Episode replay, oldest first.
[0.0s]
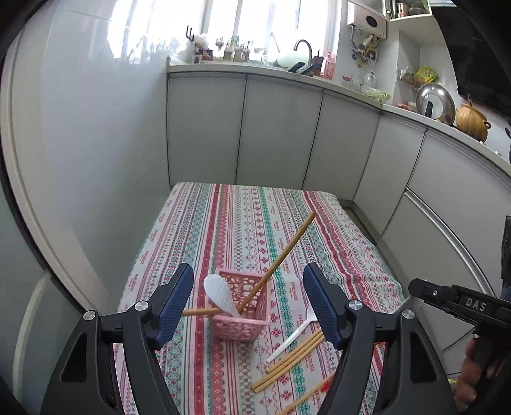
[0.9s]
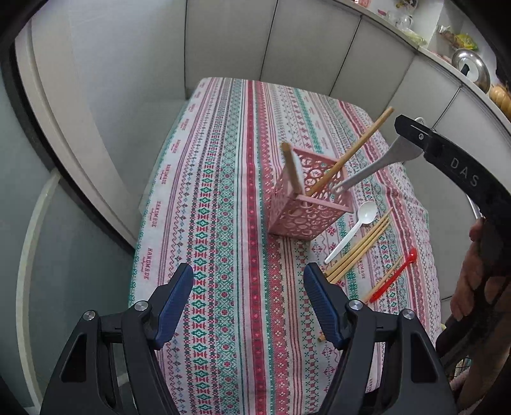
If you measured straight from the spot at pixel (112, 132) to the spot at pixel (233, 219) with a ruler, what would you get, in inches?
15.3 inches
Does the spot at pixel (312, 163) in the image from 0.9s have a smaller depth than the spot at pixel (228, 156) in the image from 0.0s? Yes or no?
Yes
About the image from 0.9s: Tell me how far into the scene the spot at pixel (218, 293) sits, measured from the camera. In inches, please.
8.8 inches
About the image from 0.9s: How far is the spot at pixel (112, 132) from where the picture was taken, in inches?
14.4 inches
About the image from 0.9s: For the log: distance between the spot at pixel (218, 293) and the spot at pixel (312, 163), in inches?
7.8 inches
